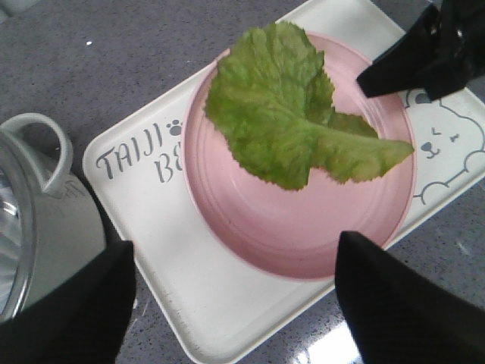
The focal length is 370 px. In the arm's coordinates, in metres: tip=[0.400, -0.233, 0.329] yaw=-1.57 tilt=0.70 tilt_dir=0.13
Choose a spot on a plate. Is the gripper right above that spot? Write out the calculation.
Plate: at (285, 231)
Spot straight below the gripper: (254, 278)
Error right in the image ≈ 0.031 m
Error up in the image ≈ 0.044 m
Image right, in the arm's axes = (cos(yaw), sin(yaw)) = (cos(-1.57), sin(-1.57)) = (0.001, -1.000)
Image up, in the arm's axes = (-sin(yaw), cos(yaw)) = (1.000, 0.001)
Move = error right × image right + error up × image up = 0.031 × (0.001, -1.000) + 0.044 × (1.000, 0.001) = (0.044, -0.031) m
Goal = tip + move = (0.400, -0.233) + (0.044, -0.031) = (0.444, -0.264) m
Length of the move = √(0.044² + (-0.031)²) = 0.054 m
Lined up (within 0.02 m)? 0.054 ≥ 0.02, so no
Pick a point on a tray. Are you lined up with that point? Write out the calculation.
Tray: at (223, 306)
Spot straight below the gripper: (254, 278)
Error right in the image ≈ -0.030 m
Error up in the image ≈ -0.025 m
Image right, in the arm's axes = (cos(yaw), sin(yaw)) = (cos(-1.57), sin(-1.57)) = (0.001, -1.000)
Image up, in the arm's axes = (-sin(yaw), cos(yaw)) = (1.000, 0.001)
Move = error right × image right + error up × image up = -0.030 × (0.001, -1.000) + (-0.025) × (1.000, 0.001) = (-0.025, 0.030) m
Goal = tip + move = (0.400, -0.233) + (-0.025, 0.030) = (0.375, -0.203) m
Length of the move = √((-0.025)² + 0.030²) = 0.039 m
Lined up (within 0.02 m)? 0.039 ≥ 0.02, so no
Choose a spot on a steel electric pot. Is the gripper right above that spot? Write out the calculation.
Steel electric pot: at (51, 225)
Spot straight below the gripper: (254, 278)
Error right in the image ≈ -0.146 m
Error up in the image ≈ 0.035 m
Image right, in the arm's axes = (cos(yaw), sin(yaw)) = (cos(-1.57), sin(-1.57)) = (0.001, -1.000)
Image up, in the arm's axes = (-sin(yaw), cos(yaw)) = (1.000, 0.001)
Move = error right × image right + error up × image up = -0.146 × (0.001, -1.000) + 0.035 × (1.000, 0.001) = (0.035, 0.146) m
Goal = tip + move = (0.400, -0.233) + (0.035, 0.146) = (0.435, -0.087) m
Length of the move = √(0.035² + 0.146²) = 0.150 m
Lined up (within 0.02 m)? 0.150 ≥ 0.02, so no
